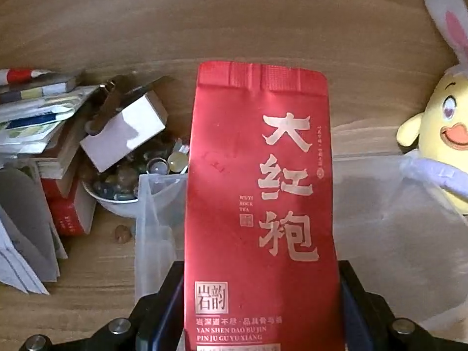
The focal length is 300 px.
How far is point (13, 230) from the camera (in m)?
0.158
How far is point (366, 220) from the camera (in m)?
0.309
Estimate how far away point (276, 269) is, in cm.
9.7
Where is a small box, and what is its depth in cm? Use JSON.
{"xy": [143, 118], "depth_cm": 22.8}
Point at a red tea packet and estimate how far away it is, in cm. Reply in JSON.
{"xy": [261, 289], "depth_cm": 9.3}
